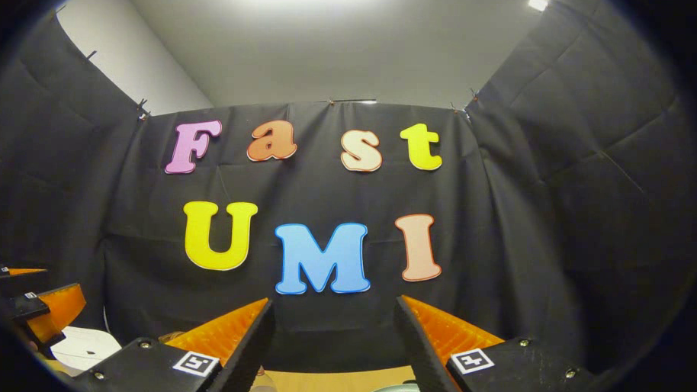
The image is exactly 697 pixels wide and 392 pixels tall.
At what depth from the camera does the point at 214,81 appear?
2.296m

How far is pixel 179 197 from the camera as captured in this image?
87.9 cm

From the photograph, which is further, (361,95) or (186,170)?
(361,95)

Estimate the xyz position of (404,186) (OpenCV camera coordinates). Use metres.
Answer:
(0.238, -0.045, 1.022)

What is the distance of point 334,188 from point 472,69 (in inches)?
91.96

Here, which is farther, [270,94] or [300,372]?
[270,94]

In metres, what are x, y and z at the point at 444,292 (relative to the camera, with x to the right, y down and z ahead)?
(0.372, 0.415, 0.824)

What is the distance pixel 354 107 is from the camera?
1229 millimetres

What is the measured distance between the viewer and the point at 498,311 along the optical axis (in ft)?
2.263

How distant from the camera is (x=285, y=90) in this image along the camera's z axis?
8.463ft

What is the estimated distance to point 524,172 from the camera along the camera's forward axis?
784 millimetres

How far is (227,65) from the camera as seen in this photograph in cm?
208.6

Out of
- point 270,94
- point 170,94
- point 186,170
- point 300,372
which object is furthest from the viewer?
point 270,94

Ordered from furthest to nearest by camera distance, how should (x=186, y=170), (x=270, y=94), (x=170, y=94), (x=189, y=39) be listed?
(x=270, y=94)
(x=170, y=94)
(x=189, y=39)
(x=186, y=170)

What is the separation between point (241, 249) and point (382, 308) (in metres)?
0.587

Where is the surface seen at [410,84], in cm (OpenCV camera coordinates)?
(71.9, -140.9, 244.9)

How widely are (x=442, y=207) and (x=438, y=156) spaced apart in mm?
288

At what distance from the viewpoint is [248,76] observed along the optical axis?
231.4cm

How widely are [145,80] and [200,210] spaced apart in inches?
82.27

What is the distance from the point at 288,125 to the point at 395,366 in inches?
50.29

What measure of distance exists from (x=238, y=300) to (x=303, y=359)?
0.353 meters

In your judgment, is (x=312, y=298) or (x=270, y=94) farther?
(x=270, y=94)

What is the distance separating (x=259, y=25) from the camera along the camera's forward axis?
1.652 metres
